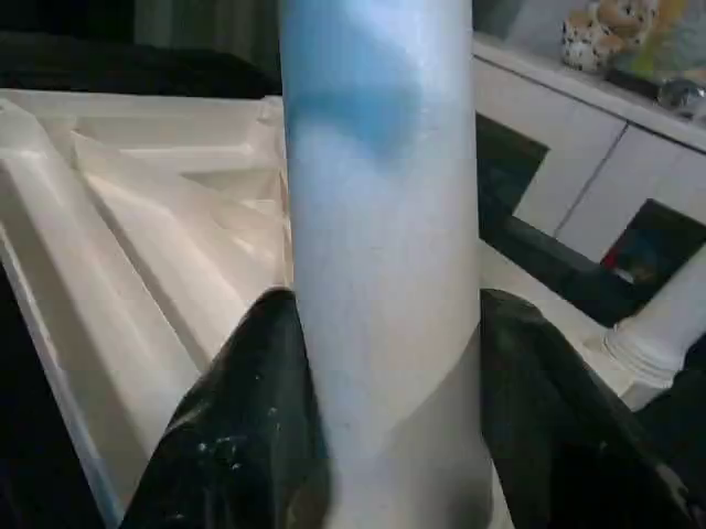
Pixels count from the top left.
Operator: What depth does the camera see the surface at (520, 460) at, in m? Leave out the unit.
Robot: 0.079
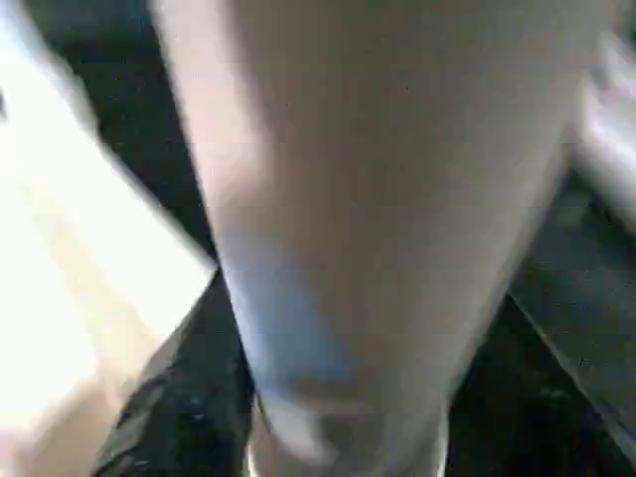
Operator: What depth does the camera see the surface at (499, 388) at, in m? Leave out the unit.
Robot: 0.067
